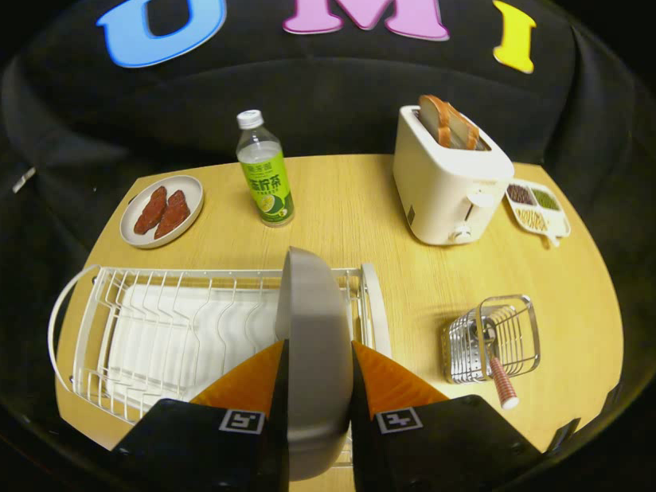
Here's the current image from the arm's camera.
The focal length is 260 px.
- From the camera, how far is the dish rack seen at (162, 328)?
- Approximately 0.291 metres.
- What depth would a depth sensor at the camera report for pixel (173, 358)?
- Approximately 0.264 metres.
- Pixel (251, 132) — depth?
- Approximately 0.269 metres.
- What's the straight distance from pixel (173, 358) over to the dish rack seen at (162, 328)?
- Approximately 0.054 metres.
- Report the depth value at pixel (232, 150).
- Approximately 0.537 metres.
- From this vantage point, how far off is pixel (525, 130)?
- Approximately 0.533 metres.
